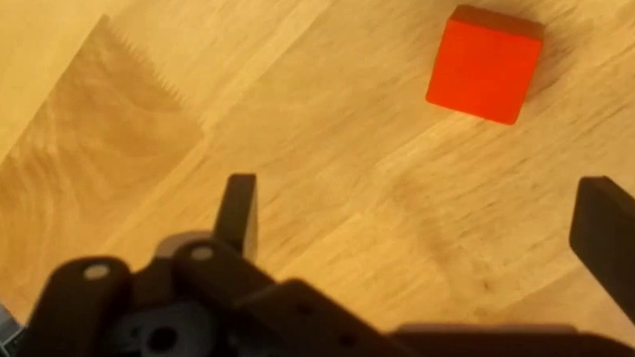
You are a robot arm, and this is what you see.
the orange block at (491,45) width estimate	3.3 cm
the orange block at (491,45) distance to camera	20.5 cm
